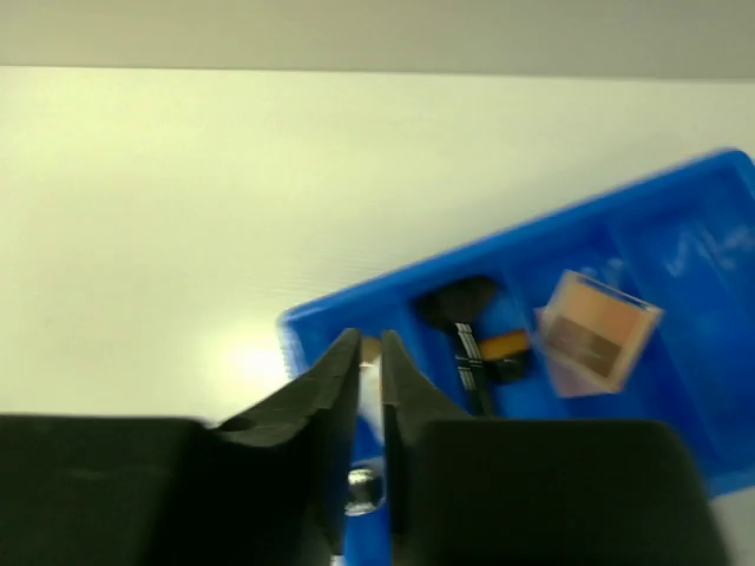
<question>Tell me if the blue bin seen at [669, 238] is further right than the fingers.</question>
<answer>yes</answer>
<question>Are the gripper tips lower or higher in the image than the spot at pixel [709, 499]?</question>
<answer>higher</answer>
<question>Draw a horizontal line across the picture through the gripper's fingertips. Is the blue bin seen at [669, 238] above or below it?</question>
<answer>above</answer>
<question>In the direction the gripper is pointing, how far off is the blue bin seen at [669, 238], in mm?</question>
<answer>187</answer>
